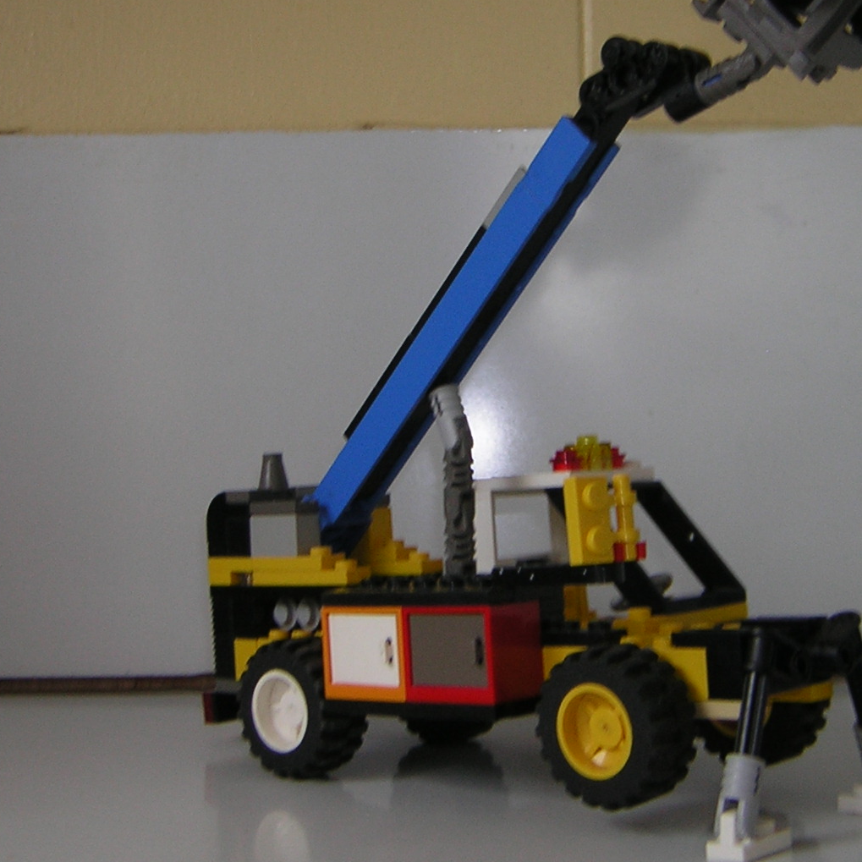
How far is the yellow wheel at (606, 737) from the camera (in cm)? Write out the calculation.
Opposite edges: (613, 644), (613, 810)
Physical span ≈ 3.2 cm
Apparent span = 810 − 644 = 166 px
Focal length ≈ 1680 px
Distance from the camera = focal length × physical span ÷ apparent span = 1680 × 3.2 ÷ 166 = 32.4 cm
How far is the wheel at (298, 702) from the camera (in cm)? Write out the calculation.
Opposite edges: (304, 638), (304, 778)
Physical span ≈ 3.2 cm
Apparent span = 778 − 638 = 140 px
Distance from the camera = focal length × physical span ÷ apparent span = 1680 × 3.2 ÷ 140 = 38.4 cm
